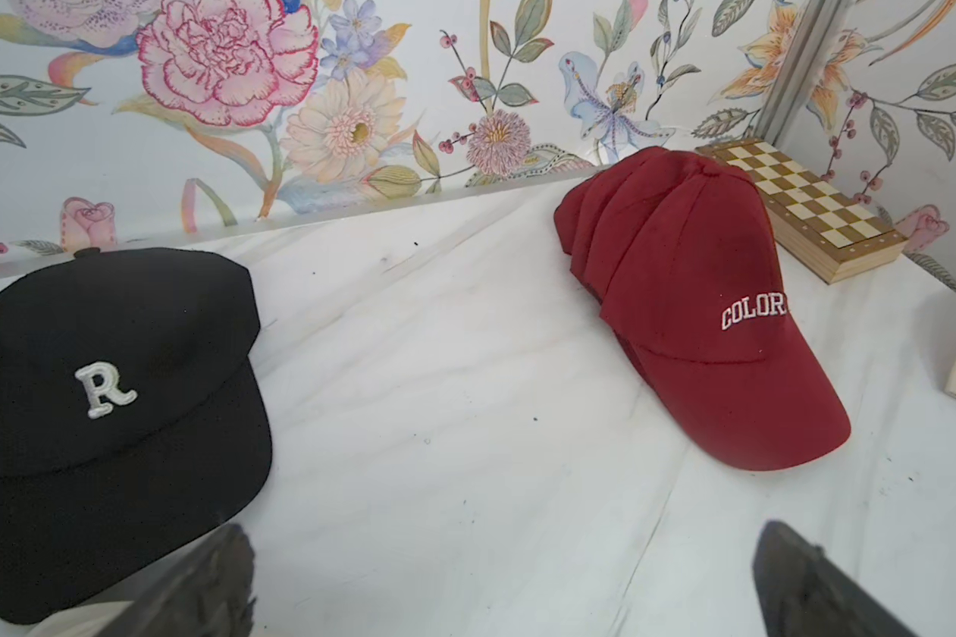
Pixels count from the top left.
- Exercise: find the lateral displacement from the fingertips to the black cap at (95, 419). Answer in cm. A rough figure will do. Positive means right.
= -26
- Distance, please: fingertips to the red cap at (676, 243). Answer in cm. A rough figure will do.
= 35
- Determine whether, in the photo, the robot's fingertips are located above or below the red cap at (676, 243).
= below
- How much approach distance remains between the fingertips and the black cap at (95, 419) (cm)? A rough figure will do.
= 18
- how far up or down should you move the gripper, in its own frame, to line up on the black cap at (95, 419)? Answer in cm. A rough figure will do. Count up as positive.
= -14
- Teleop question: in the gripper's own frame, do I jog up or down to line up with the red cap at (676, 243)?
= down
